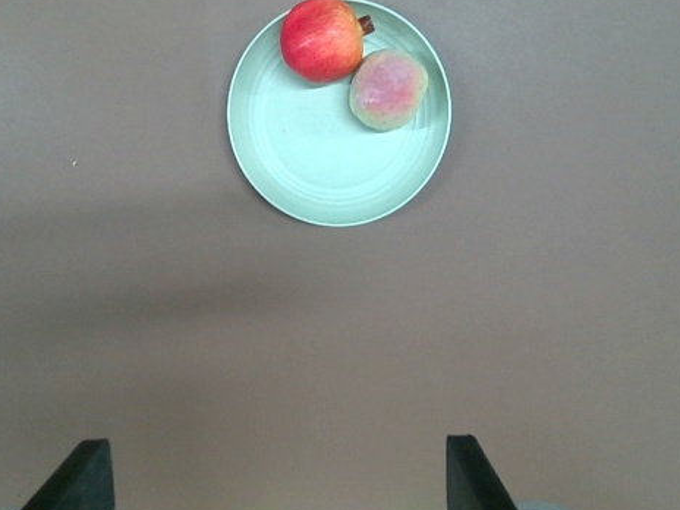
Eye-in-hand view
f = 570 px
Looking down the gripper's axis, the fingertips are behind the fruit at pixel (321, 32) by 37cm.
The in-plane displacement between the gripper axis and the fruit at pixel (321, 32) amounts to 2cm to the right and 20cm up.
